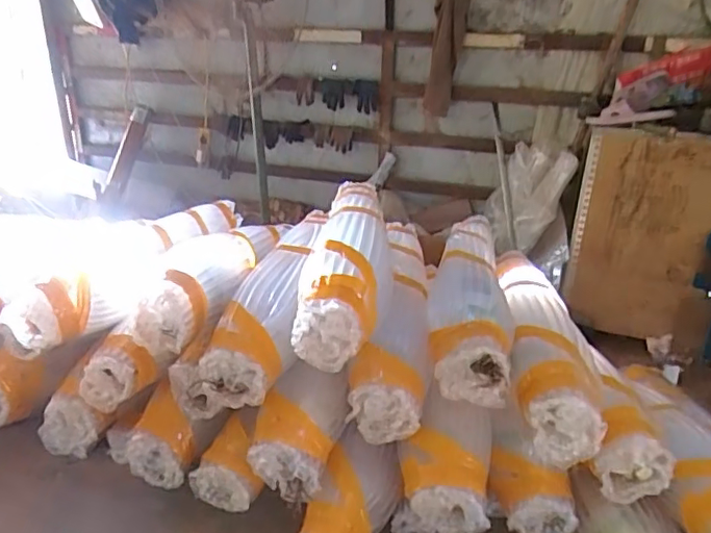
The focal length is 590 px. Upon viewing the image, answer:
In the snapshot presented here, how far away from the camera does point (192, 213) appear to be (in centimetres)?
151.5

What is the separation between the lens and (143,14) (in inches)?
74.65

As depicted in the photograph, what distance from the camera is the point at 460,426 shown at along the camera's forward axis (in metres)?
1.25

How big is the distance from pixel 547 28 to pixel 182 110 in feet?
4.22

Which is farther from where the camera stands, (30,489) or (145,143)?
(145,143)

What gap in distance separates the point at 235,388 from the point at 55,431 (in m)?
0.53

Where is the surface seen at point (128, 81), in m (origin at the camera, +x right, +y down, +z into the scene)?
(-0.842, -0.686, 2.150)

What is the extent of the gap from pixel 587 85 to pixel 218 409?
1.51 m

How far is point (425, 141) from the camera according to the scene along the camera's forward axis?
2.13 m

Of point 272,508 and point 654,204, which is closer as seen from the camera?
point 272,508

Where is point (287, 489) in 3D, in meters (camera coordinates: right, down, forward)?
(-0.133, 0.436, 1.148)

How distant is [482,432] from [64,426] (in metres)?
0.92

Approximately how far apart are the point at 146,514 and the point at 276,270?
613mm

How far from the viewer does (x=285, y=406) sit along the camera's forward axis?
117.4cm

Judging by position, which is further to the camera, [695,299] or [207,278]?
[695,299]

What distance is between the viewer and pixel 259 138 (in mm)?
2266

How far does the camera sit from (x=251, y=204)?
2443 millimetres

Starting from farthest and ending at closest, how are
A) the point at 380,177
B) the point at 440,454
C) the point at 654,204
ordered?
the point at 380,177
the point at 654,204
the point at 440,454

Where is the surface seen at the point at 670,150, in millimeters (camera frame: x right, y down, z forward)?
(846, -312, 1635)

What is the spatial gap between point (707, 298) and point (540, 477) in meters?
0.95

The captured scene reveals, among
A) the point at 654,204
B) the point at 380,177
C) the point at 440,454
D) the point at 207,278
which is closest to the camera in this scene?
the point at 440,454

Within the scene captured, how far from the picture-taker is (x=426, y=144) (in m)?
2.14

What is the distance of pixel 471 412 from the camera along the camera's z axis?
1.24 meters
